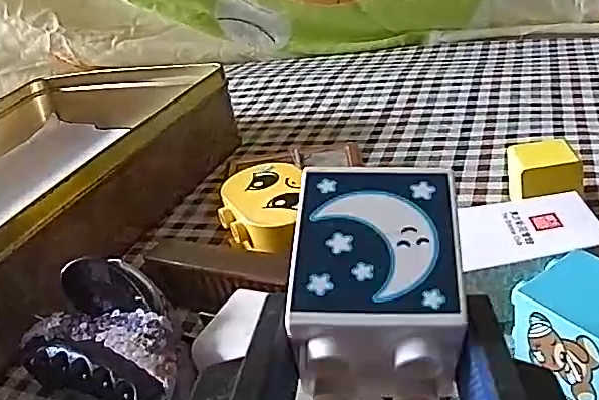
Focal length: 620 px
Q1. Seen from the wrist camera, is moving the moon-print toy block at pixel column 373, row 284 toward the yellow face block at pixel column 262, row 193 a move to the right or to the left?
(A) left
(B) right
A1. (A) left

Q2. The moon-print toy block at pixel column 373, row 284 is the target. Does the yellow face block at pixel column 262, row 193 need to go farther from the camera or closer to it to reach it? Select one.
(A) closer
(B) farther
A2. (A) closer

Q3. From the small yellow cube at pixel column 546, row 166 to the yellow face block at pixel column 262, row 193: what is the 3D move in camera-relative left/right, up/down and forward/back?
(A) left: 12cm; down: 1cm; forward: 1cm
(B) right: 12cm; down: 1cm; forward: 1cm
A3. (A) left: 12cm; down: 1cm; forward: 1cm

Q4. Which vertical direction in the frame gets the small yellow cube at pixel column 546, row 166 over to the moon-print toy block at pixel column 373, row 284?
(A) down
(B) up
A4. (A) down

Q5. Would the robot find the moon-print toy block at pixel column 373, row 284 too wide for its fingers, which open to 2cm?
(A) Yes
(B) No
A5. (A) Yes

